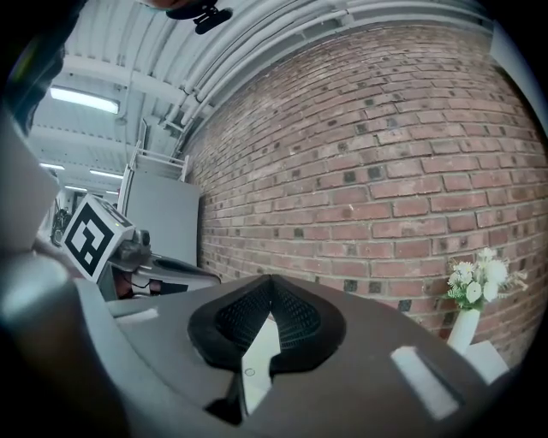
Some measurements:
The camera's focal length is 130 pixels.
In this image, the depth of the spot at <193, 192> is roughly 88 centimeters.
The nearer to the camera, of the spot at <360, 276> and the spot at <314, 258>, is the spot at <360, 276>.
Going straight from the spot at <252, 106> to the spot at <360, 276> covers 113 centimeters.
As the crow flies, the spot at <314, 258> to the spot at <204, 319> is 43 centimeters.
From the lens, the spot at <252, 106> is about 75 centimeters away.
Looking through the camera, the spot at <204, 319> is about 4 centimeters away.
